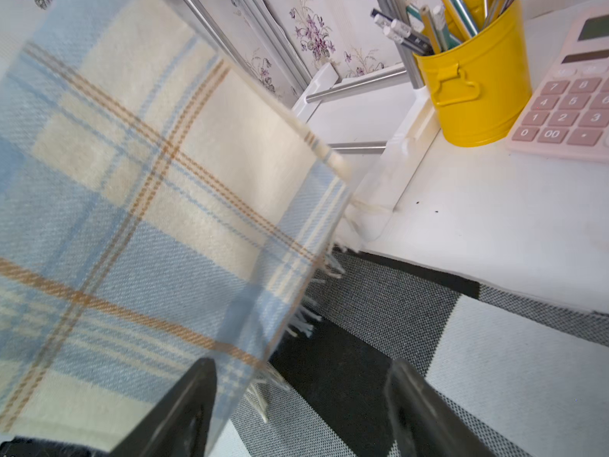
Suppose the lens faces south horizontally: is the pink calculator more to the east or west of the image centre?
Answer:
west
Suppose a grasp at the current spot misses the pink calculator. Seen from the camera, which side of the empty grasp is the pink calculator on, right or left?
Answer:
right
